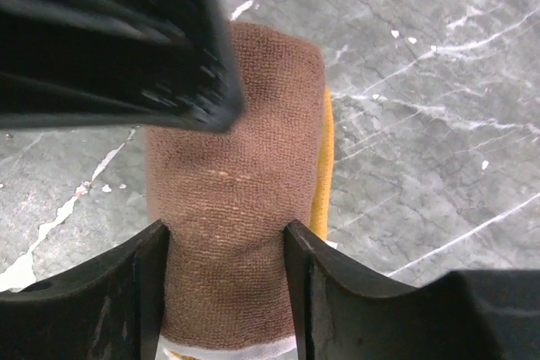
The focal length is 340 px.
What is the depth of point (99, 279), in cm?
7.9
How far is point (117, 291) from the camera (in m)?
0.085
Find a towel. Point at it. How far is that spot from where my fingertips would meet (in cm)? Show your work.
Where the fingertips would meet: pixel (228, 227), depth: about 14.9 cm
Towel: pixel (232, 182), depth: about 12.4 cm
Forward = object depth - fingertip depth = 12.4 - 14.9 = -2.5 cm
Right of the fingertips: about 0.2 cm
Down from the fingertips: about -1.9 cm
Total distance = sqrt(forward^2 + right^2 + down^2) = sqrt((-2.5)^2 + 0.2^2 + (-1.9)^2) = 3.1 cm
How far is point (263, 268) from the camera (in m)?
0.129
